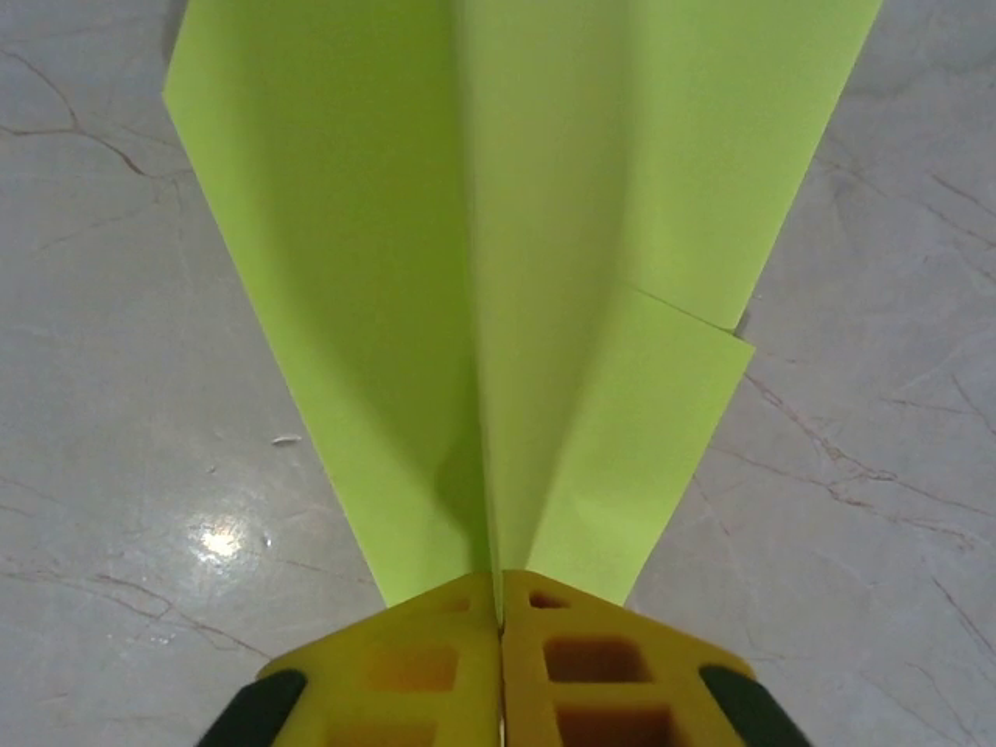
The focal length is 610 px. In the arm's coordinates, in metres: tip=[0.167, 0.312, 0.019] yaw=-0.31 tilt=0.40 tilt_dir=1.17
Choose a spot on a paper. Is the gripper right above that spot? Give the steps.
Paper: pixel (500, 217)
Where the gripper would land: (499, 585)
Error right in the image ≈ 0.001 m
Error up in the image ≈ 0.059 m
Image right, in the arm's axes = (cos(yaw), sin(yaw)) = (cos(-0.31), sin(-0.31)) = (0.952, -0.305)
Image up, in the arm's axes = (-sin(yaw), cos(yaw)) = (0.305, 0.952)
Move = error right · image right + error up · image up = 0.001 · (0.952, -0.305) + 0.059 · (0.305, 0.952) = (0.019, 0.056) m
New position = tip + move = (0.167, 0.312) + (0.019, 0.056) = (0.186, 0.368) m
Distance to move = √(0.019² + 0.056²) = 0.059 m
Lined up (within 0.02 m)? 0.059 ≥ 0.02, so no
